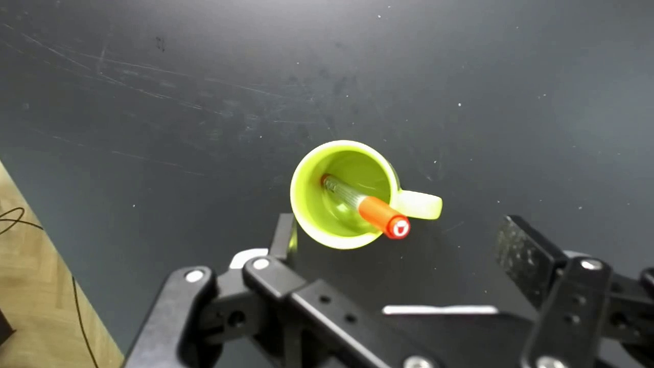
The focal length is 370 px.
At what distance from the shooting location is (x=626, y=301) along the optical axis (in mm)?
110

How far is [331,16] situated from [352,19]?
23mm

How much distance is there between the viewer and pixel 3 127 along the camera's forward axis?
0.49m

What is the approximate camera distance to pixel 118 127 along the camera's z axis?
0.45 meters

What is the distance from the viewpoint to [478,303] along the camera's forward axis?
366 mm

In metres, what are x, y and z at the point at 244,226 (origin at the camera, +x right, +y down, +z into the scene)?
(-0.094, 0.045, 0.419)

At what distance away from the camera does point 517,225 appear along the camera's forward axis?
0.479ft

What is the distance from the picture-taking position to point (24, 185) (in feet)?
1.60

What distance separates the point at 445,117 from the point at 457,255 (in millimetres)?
136

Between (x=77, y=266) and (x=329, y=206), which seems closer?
(x=329, y=206)

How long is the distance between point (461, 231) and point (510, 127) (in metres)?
0.11

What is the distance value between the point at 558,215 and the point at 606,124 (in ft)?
0.30

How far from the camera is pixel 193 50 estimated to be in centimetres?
42.8

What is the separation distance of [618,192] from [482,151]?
121 millimetres

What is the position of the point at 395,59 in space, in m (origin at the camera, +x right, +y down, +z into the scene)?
(0.067, -0.127, 0.378)

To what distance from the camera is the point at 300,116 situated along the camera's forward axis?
40.2 centimetres

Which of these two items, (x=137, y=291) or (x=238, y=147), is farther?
(x=137, y=291)

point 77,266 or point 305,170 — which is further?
point 77,266

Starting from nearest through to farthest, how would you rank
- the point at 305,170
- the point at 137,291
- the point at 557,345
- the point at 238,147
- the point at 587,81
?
the point at 557,345 < the point at 305,170 < the point at 587,81 < the point at 238,147 < the point at 137,291

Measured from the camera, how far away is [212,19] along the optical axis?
0.42 metres

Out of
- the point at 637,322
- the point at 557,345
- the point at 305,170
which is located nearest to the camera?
the point at 557,345

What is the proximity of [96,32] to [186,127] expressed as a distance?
171mm

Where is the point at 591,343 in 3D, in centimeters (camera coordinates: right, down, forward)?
(5.3, 3.2, 7.6)
